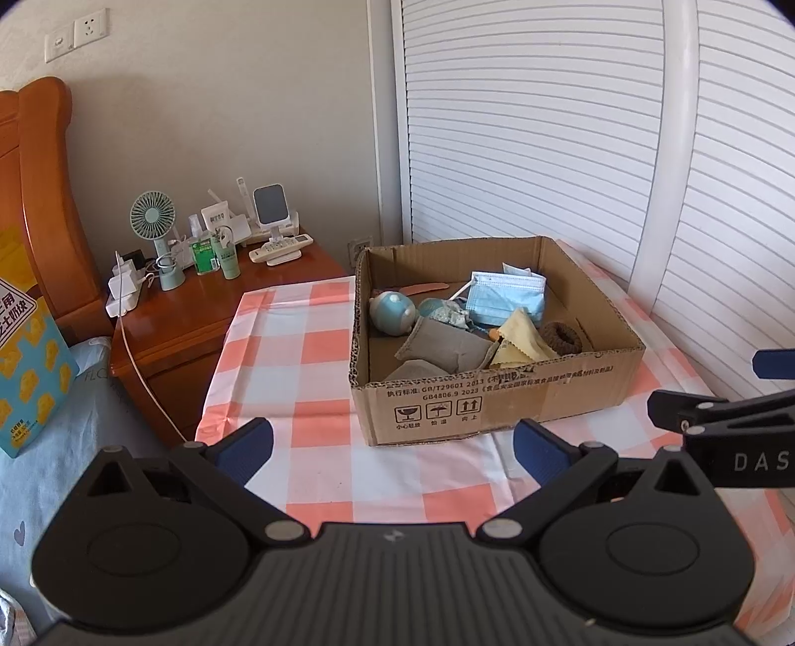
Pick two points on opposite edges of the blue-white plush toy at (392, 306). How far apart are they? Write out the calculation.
Physical span ≈ 4.6 cm
Opposite edges: (392, 291), (392, 335)
Span in the image = 335 - 291 = 44 px
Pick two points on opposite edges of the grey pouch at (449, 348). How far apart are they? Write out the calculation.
Physical span ≈ 8.5 cm
Opposite edges: (408, 337), (489, 360)
Span in the image = sqrt((489 - 408)^2 + (360 - 337)^2) = 84 px
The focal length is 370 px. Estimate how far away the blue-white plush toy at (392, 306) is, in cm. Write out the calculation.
Distance = focal length * physical span / span in the image = 370 * 4.6 / 44 = 38.7 cm
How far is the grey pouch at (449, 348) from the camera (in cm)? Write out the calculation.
Distance = focal length * physical span / span in the image = 370 * 8.5 / 84 = 37.4 cm
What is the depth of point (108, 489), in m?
0.07
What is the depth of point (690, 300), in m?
0.39
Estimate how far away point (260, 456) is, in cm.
12.4
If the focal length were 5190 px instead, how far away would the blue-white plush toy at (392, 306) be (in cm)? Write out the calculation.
Distance = focal length * physical span / span in the image = 5190 * 4.6 / 44 = 542.6 cm
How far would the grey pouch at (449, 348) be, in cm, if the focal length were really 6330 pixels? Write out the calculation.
Distance = focal length * physical span / span in the image = 6330 * 8.5 / 84 = 640.5 cm
